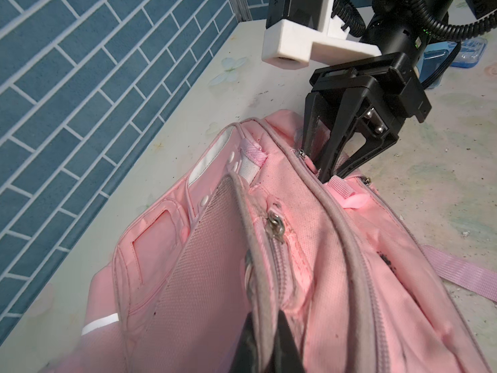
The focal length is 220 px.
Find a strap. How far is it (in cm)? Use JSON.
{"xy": [492, 285], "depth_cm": 22.5}
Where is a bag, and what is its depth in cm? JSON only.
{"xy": [260, 246], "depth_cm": 10.4}
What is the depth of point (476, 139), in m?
0.299
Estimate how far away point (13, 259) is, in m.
0.396
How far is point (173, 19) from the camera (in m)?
0.543
